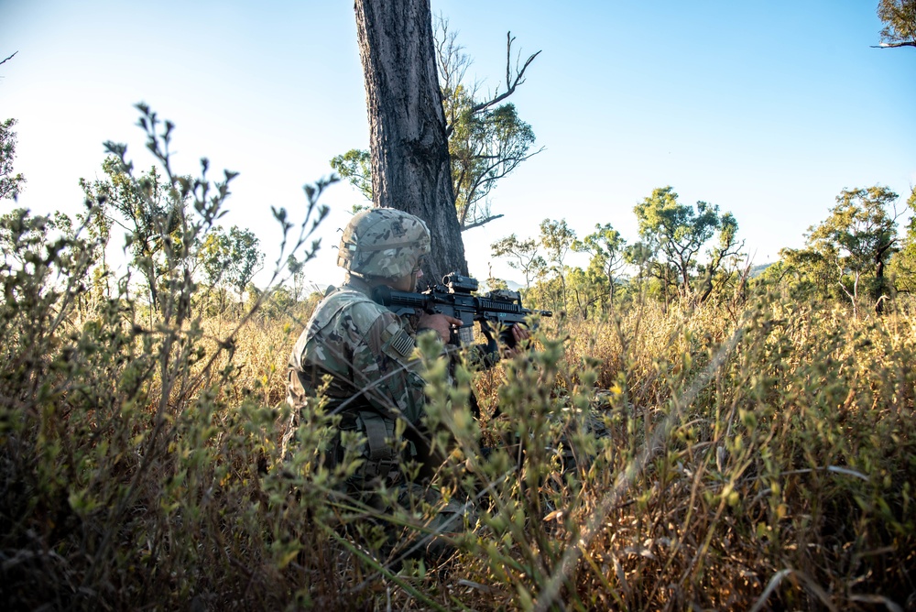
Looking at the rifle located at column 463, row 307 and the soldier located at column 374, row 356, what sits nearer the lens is the soldier.
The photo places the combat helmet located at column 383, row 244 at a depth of 5.4ft.
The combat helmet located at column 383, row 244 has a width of 0.9ft.
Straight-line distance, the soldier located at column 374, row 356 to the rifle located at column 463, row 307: 1.6ft.
